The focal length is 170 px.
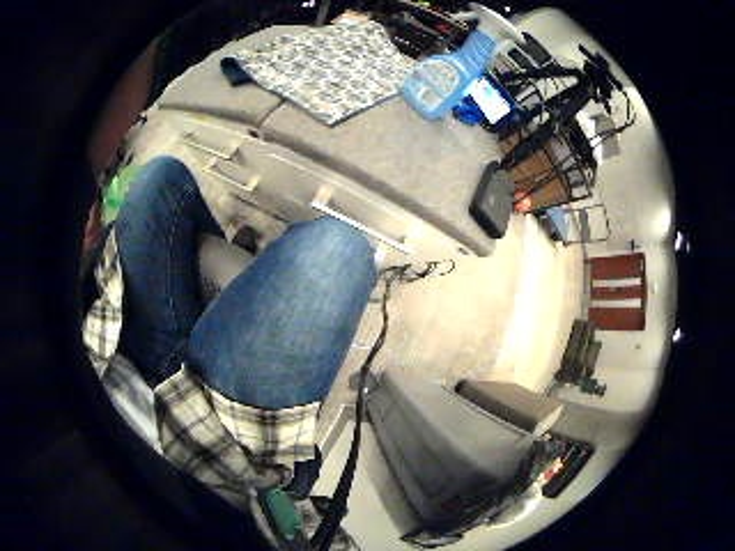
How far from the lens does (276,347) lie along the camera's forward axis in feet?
0.519

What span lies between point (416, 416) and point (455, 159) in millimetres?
738

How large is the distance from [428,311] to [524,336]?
3.014 feet

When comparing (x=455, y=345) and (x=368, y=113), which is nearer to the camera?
(x=368, y=113)

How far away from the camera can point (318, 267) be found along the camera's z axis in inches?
7.76

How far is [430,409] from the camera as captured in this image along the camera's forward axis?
50.2 centimetres

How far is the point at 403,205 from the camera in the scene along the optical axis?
23.3 cm

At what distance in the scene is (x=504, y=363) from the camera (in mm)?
1007

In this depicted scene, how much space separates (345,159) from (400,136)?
0.325ft

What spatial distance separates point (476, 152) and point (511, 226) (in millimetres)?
1323

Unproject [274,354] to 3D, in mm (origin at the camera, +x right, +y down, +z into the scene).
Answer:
(-104, 95, 155)

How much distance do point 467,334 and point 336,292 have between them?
114.1 centimetres

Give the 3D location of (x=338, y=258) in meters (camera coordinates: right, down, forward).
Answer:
(-0.042, -0.009, 0.212)

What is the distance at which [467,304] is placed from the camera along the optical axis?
3.429 feet

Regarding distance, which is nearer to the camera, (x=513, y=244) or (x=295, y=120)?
(x=295, y=120)

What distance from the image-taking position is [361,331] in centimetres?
89.0

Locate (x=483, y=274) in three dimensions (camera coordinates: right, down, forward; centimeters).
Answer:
(77.1, 6.4, 108.1)

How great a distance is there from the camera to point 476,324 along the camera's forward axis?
40.71 inches

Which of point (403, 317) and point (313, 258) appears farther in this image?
point (403, 317)

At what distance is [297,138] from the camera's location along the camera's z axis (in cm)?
17.6

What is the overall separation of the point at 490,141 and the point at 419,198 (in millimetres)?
292
